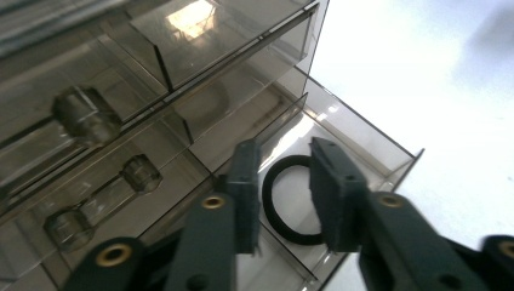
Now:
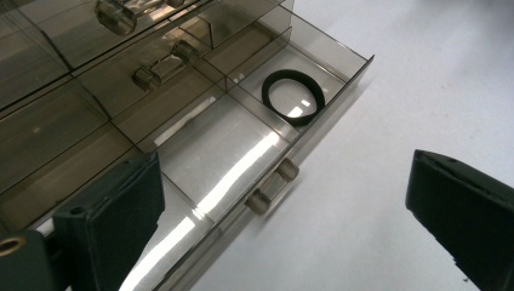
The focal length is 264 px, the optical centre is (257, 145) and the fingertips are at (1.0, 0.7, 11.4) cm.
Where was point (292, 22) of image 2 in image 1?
[308, 87]
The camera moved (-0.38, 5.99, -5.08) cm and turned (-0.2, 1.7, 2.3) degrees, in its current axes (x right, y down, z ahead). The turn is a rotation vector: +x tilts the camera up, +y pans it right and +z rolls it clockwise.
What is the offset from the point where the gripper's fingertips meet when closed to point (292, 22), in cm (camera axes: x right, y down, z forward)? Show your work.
Match in image 1: (308, 87)
Lens distortion: small
With the camera's turn undone = (308, 87) rotated by (0.2, -1.7, -2.3) degrees = (298, 84)
Disparity in y = 84 − 22 = 62 px
Pixels from centre = 84 − 145 = -61 px
Depth = (focal length × move down − pixels from centre × move ahead) ÷ disparity = (264 × 5.99 − (-61) × (-5.08)) ÷ 62 = (1581.36 − 309.88) ÷ 62 = 1271.48 ÷ 62 = 20.5 cm
Right of the camera = (x − centre x) × depth ÷ focal length = (292 − 257) × 20.5 ÷ 264 = 2.7 cm
Down from the camera = (y − centre y) × depth ÷ focal length = (22 − 145) × 20.5 ÷ 264 = -9.6 cm
From the fingertips = (right, down, depth) − fingertips = (2.7, -9.6, 20.5) − (1.0, 0.7, 11.4) = (1.7, -10.3, 9.1) cm
Would the fingertips close on that exact spot? no
